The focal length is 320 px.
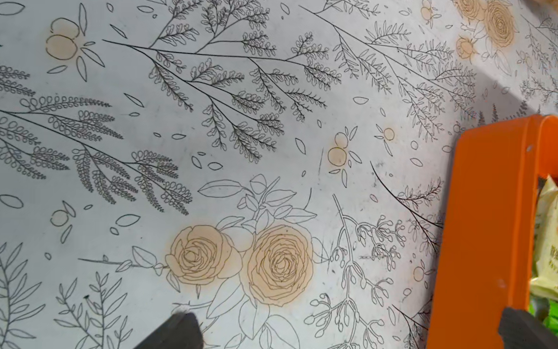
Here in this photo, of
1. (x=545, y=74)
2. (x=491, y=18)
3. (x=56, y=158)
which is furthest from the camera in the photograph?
(x=545, y=74)

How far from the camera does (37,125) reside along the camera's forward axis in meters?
0.156

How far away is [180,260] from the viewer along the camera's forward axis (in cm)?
17.1

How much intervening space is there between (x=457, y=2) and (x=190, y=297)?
10.70 inches

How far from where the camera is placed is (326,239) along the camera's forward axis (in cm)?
19.4

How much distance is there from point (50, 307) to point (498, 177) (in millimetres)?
233

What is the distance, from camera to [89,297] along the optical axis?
160mm

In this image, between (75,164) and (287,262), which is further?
(287,262)

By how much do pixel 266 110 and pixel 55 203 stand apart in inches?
3.88

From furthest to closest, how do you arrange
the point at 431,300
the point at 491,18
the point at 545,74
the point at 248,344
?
1. the point at 545,74
2. the point at 491,18
3. the point at 431,300
4. the point at 248,344

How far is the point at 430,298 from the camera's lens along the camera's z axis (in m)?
0.217

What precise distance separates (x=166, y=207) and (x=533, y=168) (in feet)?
0.657

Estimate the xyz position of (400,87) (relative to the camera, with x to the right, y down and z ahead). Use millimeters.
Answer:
(86, -58, 215)

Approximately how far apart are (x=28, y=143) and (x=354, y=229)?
161mm

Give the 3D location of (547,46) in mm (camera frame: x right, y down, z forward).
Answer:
(272, -121, 274)

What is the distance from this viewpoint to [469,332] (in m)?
0.178

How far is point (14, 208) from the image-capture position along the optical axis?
6.04 inches

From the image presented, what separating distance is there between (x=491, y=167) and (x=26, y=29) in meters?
0.251

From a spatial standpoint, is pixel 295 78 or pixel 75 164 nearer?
pixel 75 164

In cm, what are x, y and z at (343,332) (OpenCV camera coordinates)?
(3.9, 8.6, 19.5)

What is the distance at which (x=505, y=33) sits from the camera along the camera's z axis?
253mm

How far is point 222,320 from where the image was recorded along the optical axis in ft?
0.575

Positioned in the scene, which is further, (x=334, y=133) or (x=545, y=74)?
(x=545, y=74)
